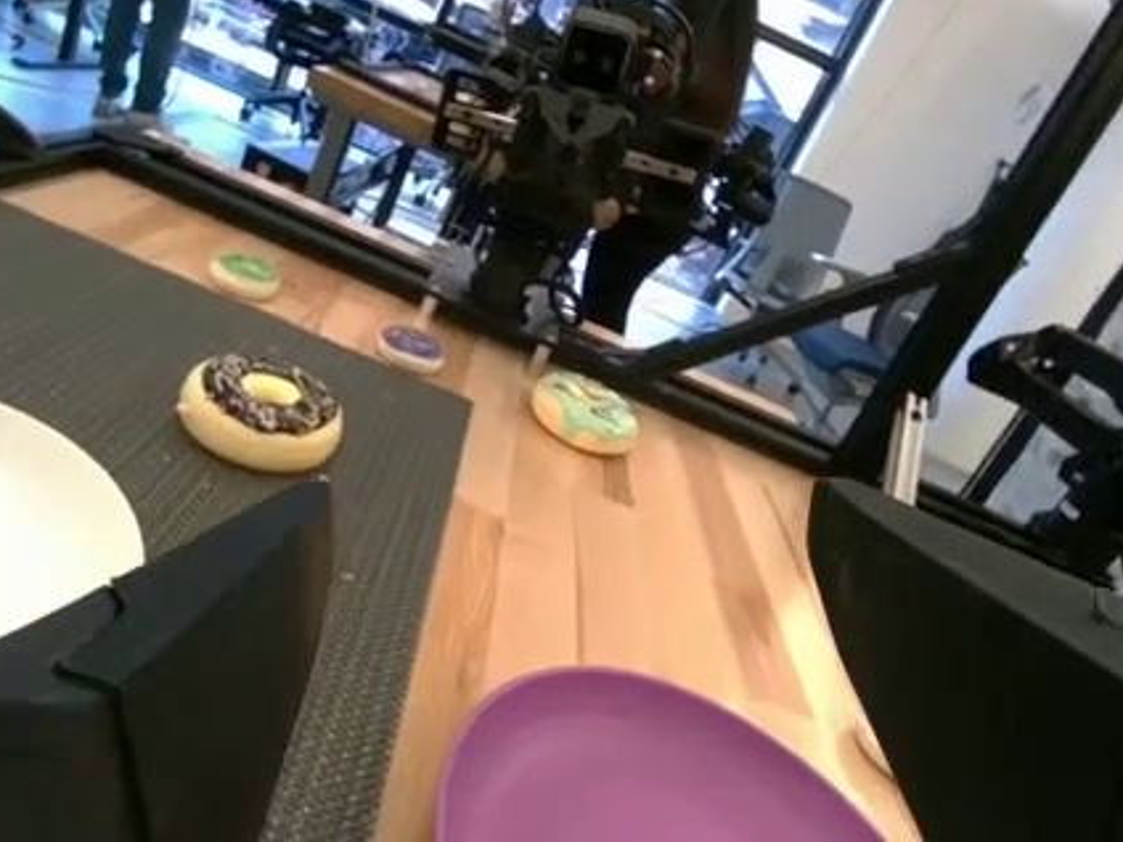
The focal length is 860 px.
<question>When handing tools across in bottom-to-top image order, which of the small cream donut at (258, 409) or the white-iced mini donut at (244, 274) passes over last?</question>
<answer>The white-iced mini donut</answer>
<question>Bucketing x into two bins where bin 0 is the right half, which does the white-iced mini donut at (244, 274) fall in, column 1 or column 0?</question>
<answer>Column 1</answer>
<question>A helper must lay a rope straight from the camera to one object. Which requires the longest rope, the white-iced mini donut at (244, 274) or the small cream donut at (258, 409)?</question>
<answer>The white-iced mini donut</answer>
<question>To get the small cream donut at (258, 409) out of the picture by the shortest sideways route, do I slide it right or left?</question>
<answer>Left</answer>
